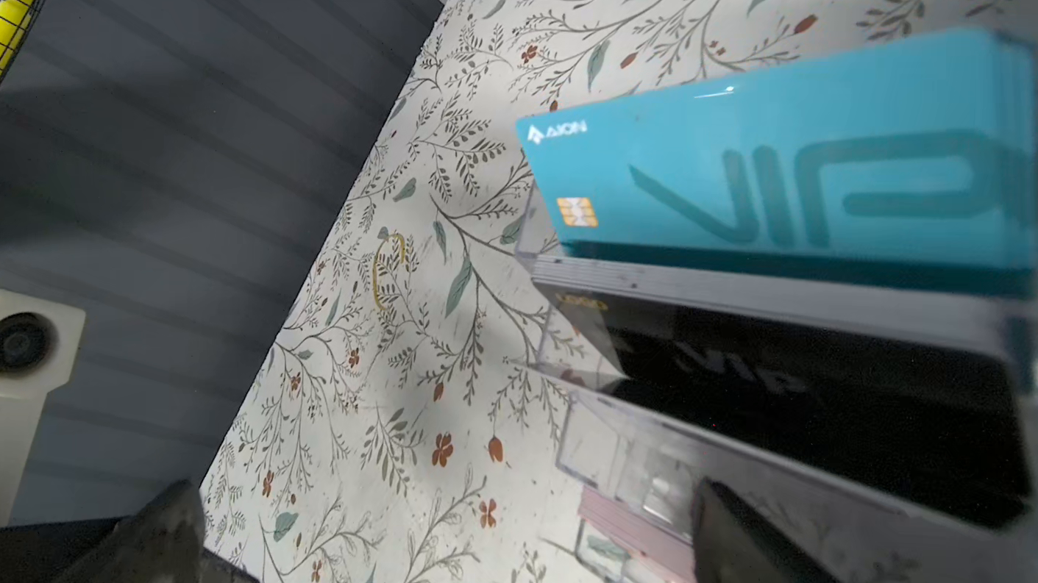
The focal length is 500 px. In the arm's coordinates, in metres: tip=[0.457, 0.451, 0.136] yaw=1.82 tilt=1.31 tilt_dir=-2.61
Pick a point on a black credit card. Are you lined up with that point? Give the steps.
Black credit card: at (840, 408)
Where the gripper would land if it went straight down: (631, 559)
Error right in the picture: about 0.061 m
Error up in the picture: about 0.013 m
Picture right, in the arm's axes = (cos(yaw), sin(yaw)) = (cos(1.82), sin(1.82)) = (-0.247, 0.969)
Picture up, in the arm's axes = (-sin(yaw), cos(yaw)) = (-0.969, -0.247)
Move = error right * picture right + error up * picture up = 0.061 * (-0.247, 0.969) + 0.013 * (-0.969, -0.247) = (-0.028, 0.056) m
New position = tip + move = (0.457, 0.451) + (-0.028, 0.056) = (0.429, 0.507) m
Distance to move = sqrt((-0.028)^2 + 0.056^2) = 0.063 m
Lined up (within 0.02 m)? 0.063 >= 0.02, so no
